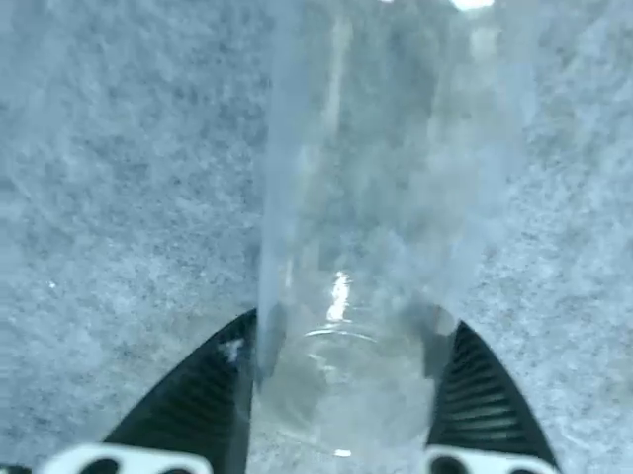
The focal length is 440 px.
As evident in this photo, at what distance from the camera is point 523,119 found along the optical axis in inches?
3.85

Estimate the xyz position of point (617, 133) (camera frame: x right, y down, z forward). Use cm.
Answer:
(6.4, -2.3, 9.8)

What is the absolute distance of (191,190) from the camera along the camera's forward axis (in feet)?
0.36

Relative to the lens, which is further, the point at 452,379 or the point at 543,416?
the point at 543,416

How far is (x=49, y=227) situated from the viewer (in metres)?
0.12

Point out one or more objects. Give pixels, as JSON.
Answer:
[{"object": "clear bottle", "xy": [376, 227]}]

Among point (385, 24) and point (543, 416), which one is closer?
point (385, 24)

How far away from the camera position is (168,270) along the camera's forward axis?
0.393 feet

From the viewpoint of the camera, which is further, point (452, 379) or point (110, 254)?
point (110, 254)

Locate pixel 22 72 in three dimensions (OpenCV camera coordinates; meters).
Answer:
(-0.068, -0.037, 0.099)

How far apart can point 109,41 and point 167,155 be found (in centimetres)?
2.6

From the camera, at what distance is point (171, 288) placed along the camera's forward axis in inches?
4.82

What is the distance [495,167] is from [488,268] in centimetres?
2.7

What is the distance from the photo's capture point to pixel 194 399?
9.0 cm

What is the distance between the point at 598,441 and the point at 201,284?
13.0cm

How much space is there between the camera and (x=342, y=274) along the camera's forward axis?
0.370 ft

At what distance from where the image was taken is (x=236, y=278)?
0.393 ft
